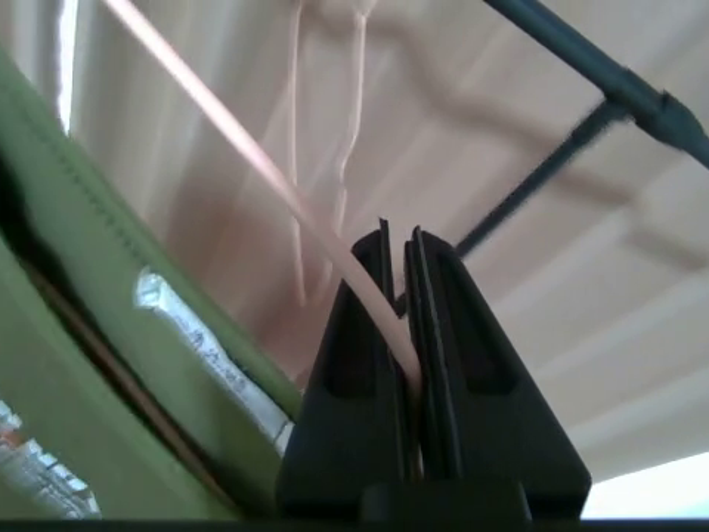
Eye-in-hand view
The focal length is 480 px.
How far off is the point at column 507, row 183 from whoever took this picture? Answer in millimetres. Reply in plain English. Looking through the camera, the point at column 507, row 183 is about 701 mm away.
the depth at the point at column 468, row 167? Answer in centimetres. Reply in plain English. From where the picture was taken, the point at column 468, row 167 is about 70 cm away.
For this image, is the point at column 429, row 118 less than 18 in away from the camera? No
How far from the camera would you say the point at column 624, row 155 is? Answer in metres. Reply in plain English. The distance from the camera to the point at column 624, row 155 is 0.65 m.
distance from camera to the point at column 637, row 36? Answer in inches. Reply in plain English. The range from the camera to the point at column 637, row 36 is 21 in.
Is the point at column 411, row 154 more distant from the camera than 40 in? No
